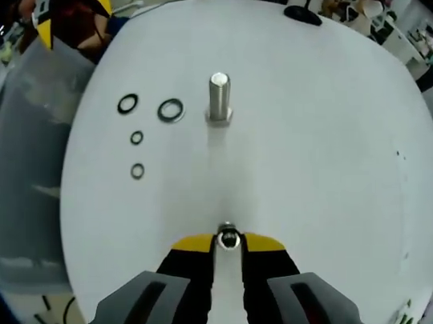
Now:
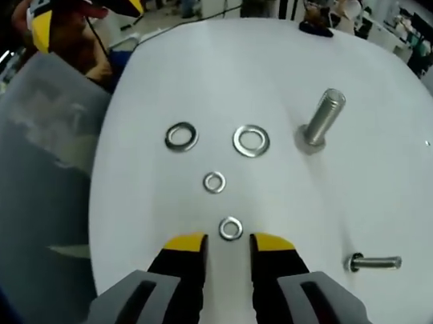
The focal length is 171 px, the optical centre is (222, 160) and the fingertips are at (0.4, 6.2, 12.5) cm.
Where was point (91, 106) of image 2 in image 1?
[79, 75]
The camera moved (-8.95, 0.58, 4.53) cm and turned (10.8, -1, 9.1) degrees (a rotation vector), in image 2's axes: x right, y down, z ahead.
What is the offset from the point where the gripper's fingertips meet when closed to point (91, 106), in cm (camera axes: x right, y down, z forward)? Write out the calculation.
Same point in image 1: (79, 75)
Lens distortion: too large to triangulate
Depth by eye ≈ 19.3 cm
Right of the camera ≈ -20.1 cm
Down from the camera ≈ -8.4 cm
From the fingertips = (right, down, depth) - fingertips = (-20.1, -8.4, 19.3) - (0.4, 6.2, 12.5) = (-20.5, -14.6, 6.8) cm
Between the fingers? no
